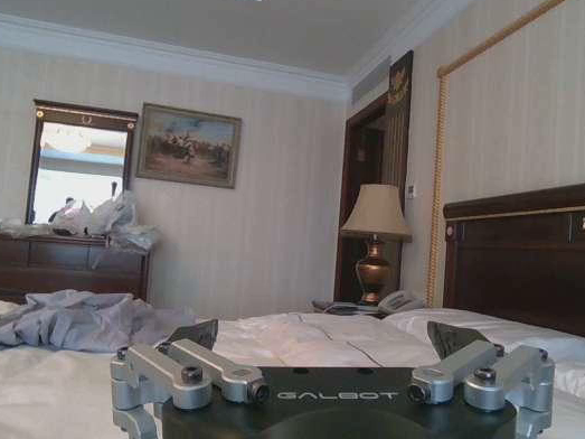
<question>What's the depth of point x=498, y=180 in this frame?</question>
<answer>1.97 meters</answer>
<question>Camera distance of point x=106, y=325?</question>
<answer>1.16 meters</answer>
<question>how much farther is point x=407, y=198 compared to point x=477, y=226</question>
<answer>0.79 meters</answer>
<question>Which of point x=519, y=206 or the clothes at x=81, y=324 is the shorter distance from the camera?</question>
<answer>the clothes at x=81, y=324</answer>
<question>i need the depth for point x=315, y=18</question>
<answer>3.07 meters</answer>
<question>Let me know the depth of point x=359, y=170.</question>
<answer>3.90 meters</answer>
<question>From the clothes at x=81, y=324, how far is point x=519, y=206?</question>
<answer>1.61 meters</answer>
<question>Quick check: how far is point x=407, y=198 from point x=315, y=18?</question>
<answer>1.42 meters</answer>
